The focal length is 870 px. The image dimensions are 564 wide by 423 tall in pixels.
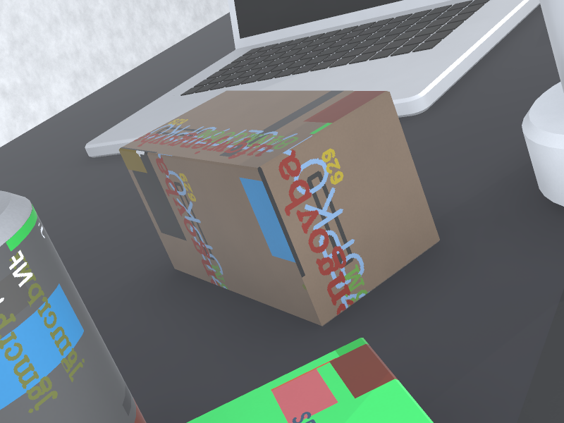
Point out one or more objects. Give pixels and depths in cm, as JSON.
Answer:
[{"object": "box", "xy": [286, 196], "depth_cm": 32.8}]

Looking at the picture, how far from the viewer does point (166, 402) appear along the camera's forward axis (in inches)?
13.26

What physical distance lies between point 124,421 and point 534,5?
0.508 meters

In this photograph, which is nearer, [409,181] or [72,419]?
[72,419]

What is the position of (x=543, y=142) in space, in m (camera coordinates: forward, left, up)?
(0.345, -0.104, 0.027)

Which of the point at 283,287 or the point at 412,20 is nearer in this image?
the point at 283,287

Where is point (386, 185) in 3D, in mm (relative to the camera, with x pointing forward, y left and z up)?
(354, -42, 10)

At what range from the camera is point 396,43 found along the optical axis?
66.5cm

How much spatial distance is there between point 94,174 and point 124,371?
0.350m

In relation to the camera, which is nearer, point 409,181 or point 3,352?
point 3,352

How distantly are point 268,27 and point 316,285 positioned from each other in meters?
0.569

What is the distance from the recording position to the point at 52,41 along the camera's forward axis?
3.267 metres

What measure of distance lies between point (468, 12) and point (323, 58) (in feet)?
0.393

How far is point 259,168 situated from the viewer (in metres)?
0.320

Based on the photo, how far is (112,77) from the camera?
11.634 ft

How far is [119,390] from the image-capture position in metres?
0.261

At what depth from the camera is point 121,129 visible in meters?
0.755

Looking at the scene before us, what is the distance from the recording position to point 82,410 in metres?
0.242
